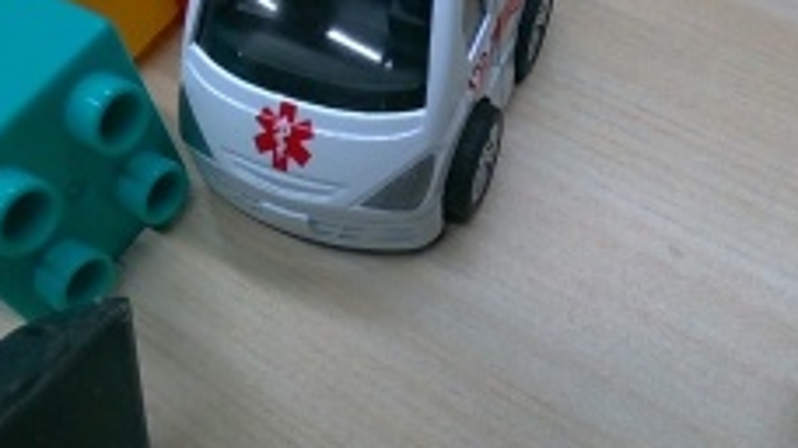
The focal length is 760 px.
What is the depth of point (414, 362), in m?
0.10
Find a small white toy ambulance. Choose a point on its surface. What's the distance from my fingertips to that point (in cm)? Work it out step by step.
Where the fingertips would meet: at (499, 320), depth ≈ 11.2 cm
Small white toy ambulance: at (372, 1), depth ≈ 9.3 cm
Forward = object depth − fingertip depth = 9.3 − 11.2 = -1.9 cm
Right of the fingertips ≈ -1.7 cm
Down from the fingertips ≈ -4.0 cm
Distance = √(forward² + right² + down²) = √((-1.9)² + (-1.7)² + (-4.0)²) = 4.7 cm
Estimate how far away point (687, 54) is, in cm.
12.8
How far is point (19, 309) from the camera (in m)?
0.10
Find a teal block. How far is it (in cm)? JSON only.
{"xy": [1, 134], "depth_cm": 8.3}
